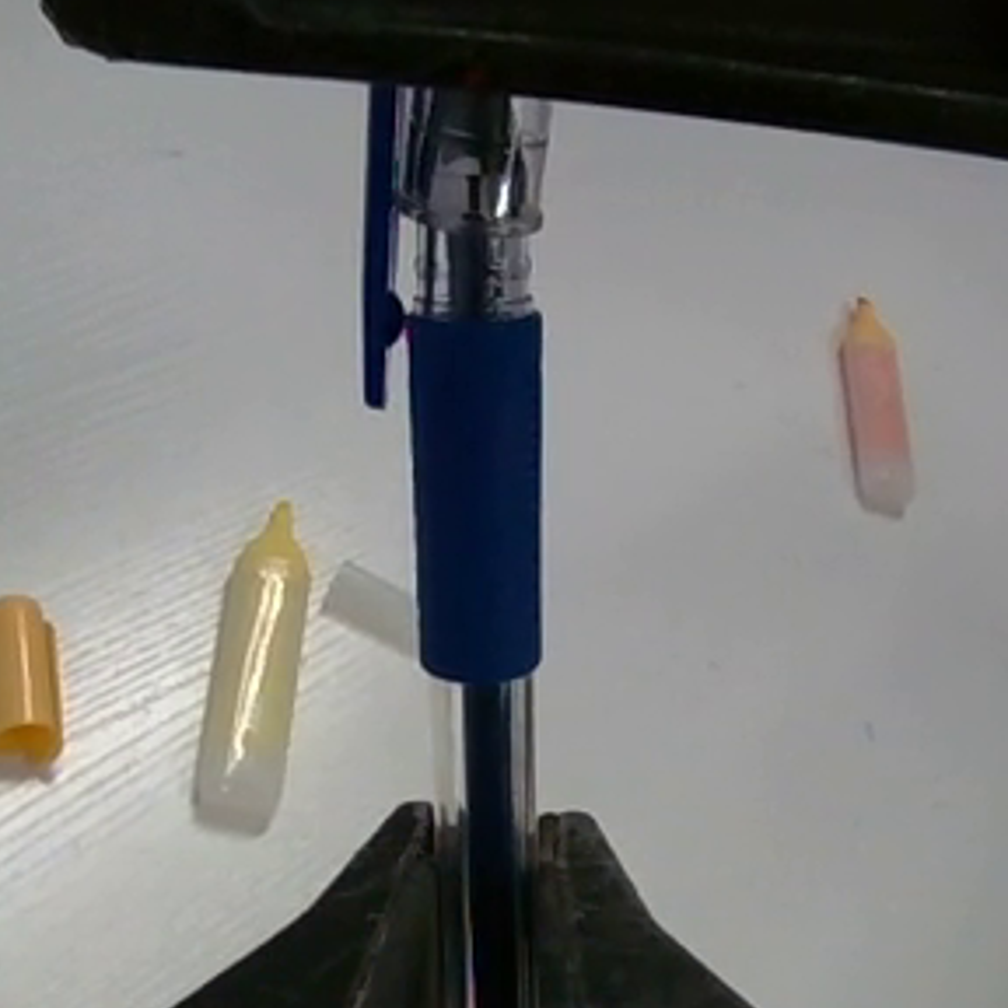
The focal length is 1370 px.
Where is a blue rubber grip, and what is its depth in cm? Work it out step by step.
Pixel: (474, 369)
Edge pixels: (474, 325), (484, 685)
Apparent span = sqrt((484 - 474)^2 + (685 - 325)^2) = 360 px
Real span: about 2.8 cm
Depth = focal length * real span / apparent span = 1370 * 2.8 / 360 = 10.7 cm
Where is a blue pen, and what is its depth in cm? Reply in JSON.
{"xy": [456, 159], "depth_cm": 9.1}
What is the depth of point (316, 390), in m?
0.46
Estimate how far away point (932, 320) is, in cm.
61.7
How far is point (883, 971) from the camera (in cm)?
46.1
